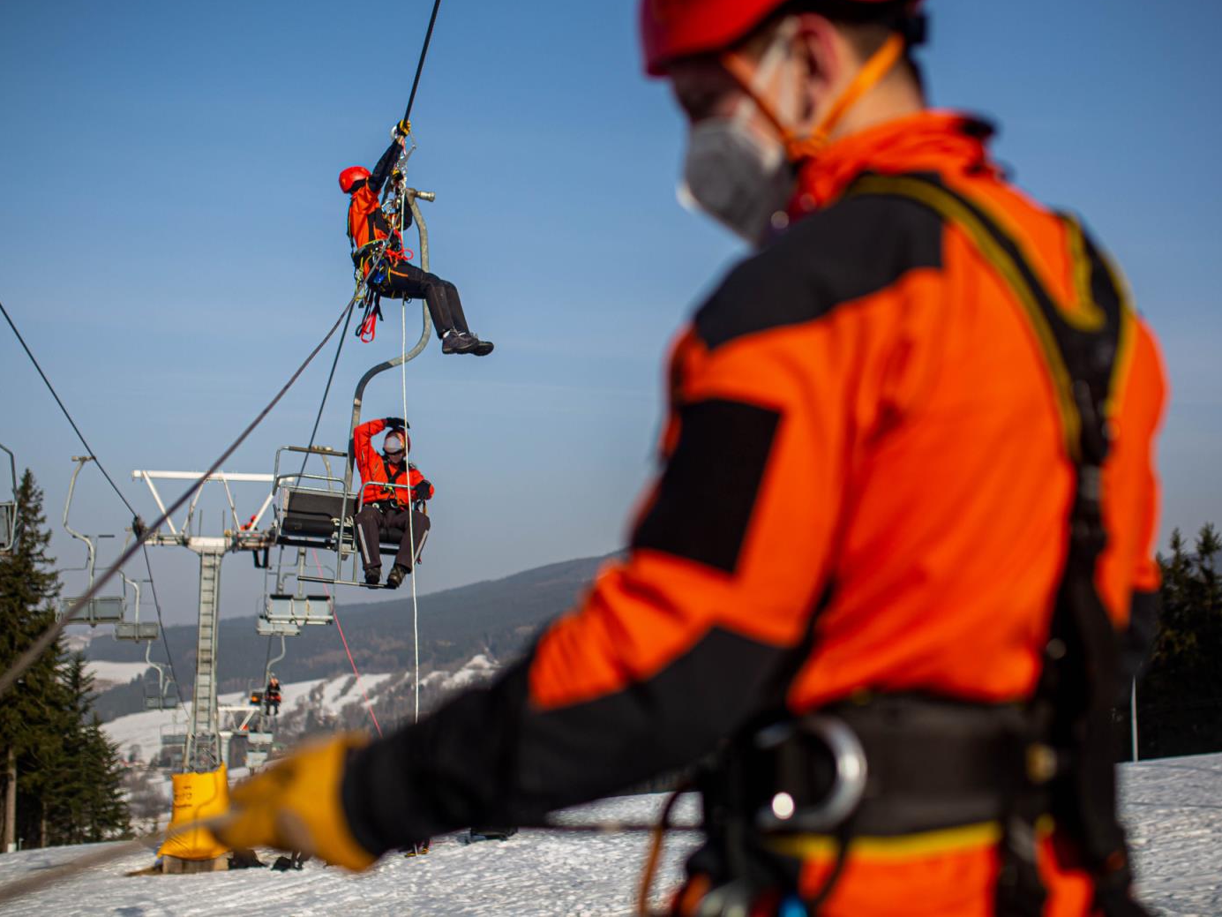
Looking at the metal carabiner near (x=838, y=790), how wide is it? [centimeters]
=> Maybe 7.7 cm.
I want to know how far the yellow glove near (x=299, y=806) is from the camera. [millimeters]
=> 1301 mm.
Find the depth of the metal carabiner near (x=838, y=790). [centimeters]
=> That's 121.6 cm.
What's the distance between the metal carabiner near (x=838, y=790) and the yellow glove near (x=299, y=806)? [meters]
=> About 0.369 m apart.
